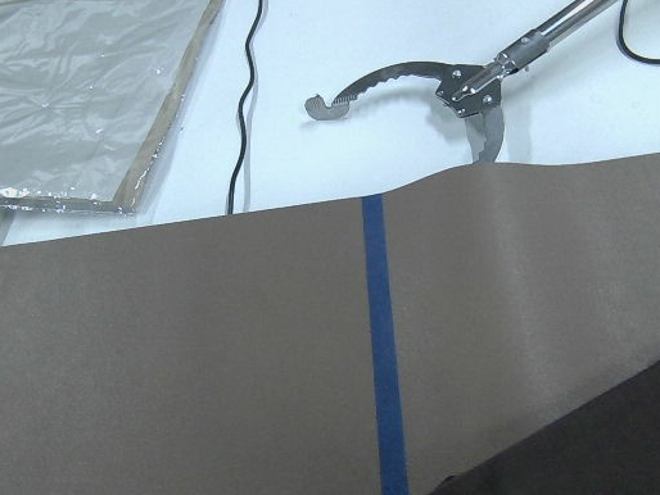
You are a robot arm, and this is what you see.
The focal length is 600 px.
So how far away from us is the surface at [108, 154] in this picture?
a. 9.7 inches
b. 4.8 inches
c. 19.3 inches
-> c. 19.3 inches
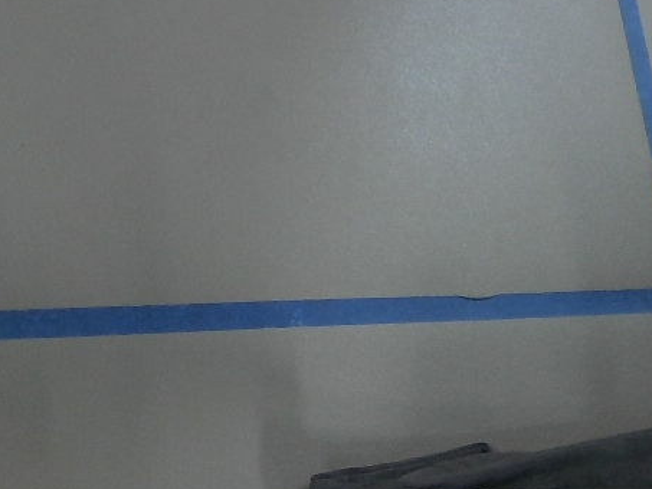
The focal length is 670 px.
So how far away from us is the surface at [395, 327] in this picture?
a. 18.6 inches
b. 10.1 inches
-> b. 10.1 inches
